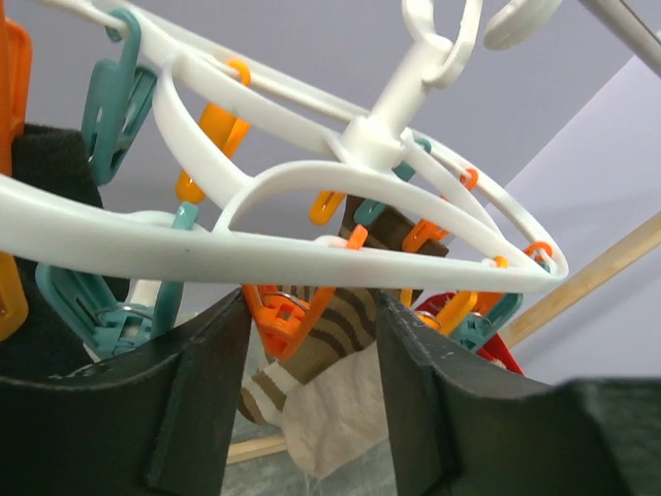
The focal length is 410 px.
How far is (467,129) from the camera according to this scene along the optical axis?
23.88 inches

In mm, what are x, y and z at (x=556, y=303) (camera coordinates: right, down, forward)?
(264, 61, 467)

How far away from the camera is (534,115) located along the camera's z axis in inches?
25.28

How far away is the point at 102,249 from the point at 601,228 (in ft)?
2.464

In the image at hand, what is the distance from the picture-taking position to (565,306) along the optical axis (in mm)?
462

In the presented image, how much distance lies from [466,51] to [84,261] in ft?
0.421

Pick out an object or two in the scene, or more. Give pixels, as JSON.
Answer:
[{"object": "brown striped sock", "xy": [336, 326]}, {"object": "orange clip", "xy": [280, 315]}]

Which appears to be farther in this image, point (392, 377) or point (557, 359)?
point (557, 359)

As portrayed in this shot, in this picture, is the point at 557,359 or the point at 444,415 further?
the point at 557,359

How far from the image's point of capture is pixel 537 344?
2.377 feet

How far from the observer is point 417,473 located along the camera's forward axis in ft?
0.259

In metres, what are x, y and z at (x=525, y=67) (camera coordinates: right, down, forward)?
(0.273, -0.255, 0.557)

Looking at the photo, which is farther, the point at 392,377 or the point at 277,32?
the point at 277,32

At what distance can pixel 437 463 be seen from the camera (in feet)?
0.212

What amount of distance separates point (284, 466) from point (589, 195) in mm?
631

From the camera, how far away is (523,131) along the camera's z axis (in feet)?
2.181

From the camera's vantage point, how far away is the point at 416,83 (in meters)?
0.146

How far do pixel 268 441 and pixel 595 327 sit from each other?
1.789 feet
